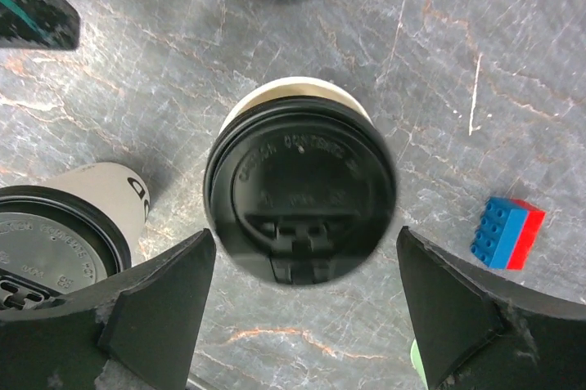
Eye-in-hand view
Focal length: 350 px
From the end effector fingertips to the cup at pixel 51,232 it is 131 millimeters.
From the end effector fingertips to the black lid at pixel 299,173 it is 27 millimeters.
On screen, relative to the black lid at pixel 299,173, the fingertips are lower.
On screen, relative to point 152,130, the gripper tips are lower.
